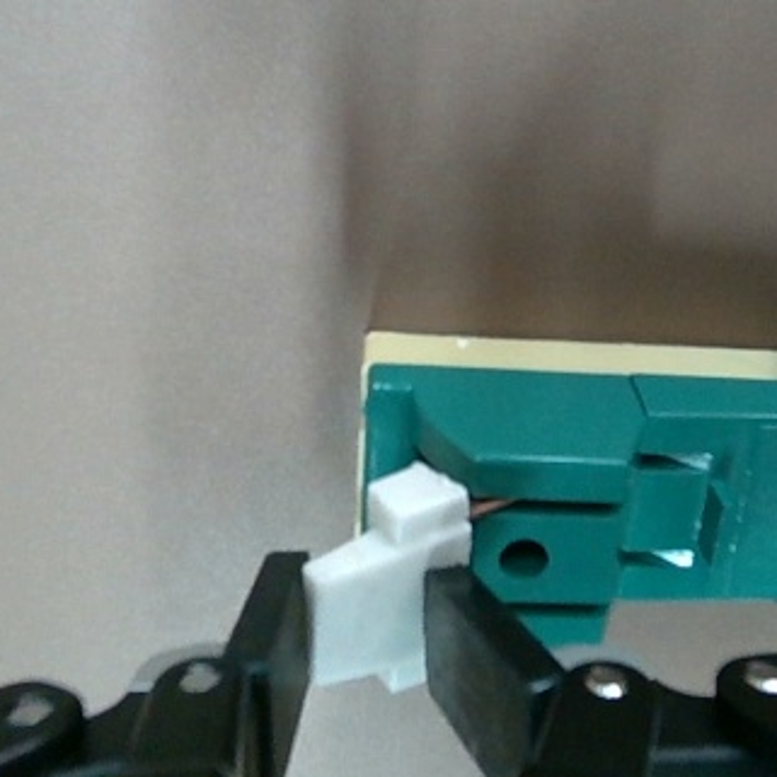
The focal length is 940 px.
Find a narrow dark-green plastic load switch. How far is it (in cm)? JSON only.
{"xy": [630, 470], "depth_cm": 16.3}
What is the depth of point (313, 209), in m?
0.193
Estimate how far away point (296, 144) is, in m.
0.188
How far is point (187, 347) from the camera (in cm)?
20.1
